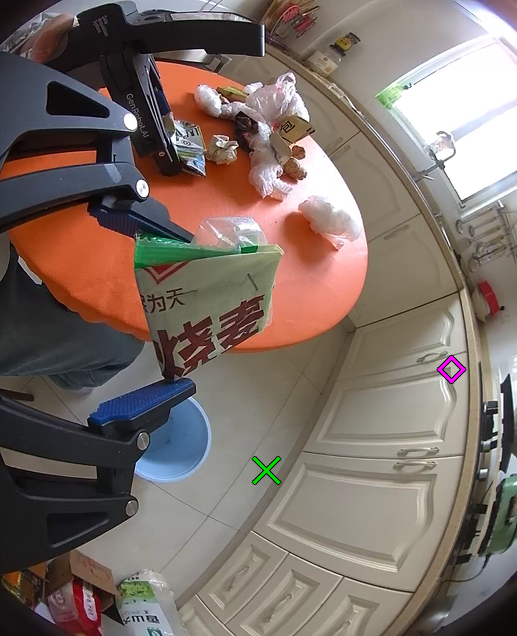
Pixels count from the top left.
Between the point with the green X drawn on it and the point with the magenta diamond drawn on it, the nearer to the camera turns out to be the point with the magenta diamond drawn on it.
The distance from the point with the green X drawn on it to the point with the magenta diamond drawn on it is 85.0 cm.
